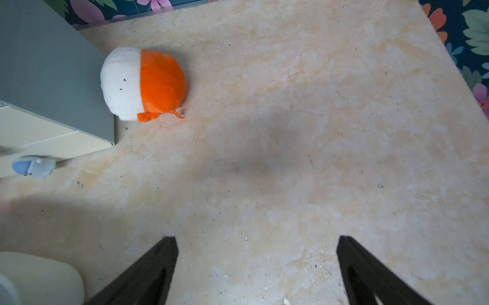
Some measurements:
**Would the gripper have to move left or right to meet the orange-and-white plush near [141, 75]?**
Left

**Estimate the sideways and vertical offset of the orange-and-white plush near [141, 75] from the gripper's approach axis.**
12.7 centimetres left, 7.2 centimetres up

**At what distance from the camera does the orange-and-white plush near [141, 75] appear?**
19.9 centimetres

